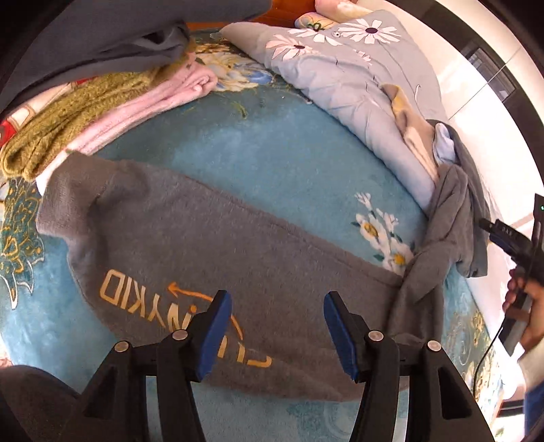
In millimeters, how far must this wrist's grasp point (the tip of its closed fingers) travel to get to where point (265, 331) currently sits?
55

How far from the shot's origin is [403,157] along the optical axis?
308 millimetres

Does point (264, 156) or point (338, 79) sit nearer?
point (264, 156)

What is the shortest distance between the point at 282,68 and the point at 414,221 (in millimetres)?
393

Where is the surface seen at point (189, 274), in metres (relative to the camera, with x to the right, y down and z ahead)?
(-0.072, 0.030, 0.164)

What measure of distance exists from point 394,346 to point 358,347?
0.01 m

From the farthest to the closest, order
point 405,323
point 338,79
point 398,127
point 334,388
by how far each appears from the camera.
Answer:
point 398,127 → point 338,79 → point 405,323 → point 334,388

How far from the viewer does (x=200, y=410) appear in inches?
4.99

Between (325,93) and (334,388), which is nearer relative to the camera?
(334,388)

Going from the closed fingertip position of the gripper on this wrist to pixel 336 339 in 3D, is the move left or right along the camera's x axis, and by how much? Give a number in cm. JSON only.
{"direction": "right", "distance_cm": 2.9}

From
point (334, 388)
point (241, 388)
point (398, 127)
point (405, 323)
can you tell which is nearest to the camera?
point (241, 388)

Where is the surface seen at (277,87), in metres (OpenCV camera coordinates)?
(0.005, -0.299, 0.334)

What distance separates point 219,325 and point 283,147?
9.81 inches

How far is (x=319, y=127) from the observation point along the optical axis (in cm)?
31.8

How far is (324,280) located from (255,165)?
15.4cm

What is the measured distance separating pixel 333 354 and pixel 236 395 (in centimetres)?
9.9

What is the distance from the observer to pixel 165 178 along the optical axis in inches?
7.12

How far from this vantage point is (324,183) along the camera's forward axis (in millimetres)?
268

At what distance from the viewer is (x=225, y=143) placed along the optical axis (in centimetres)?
23.9

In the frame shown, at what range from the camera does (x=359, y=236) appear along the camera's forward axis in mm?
255

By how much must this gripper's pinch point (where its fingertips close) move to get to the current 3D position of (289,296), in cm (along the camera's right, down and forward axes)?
(1.3, 1.8, 5.7)

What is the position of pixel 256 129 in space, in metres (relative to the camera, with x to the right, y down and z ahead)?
(-0.027, -0.157, 0.267)

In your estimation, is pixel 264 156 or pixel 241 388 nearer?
pixel 241 388

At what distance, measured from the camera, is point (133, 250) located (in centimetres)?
15.1

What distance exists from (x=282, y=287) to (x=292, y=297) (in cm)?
1.4

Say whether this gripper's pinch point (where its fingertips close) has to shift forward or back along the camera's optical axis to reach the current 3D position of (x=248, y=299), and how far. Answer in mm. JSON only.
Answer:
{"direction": "forward", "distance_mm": 43}

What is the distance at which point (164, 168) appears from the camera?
7.34 inches
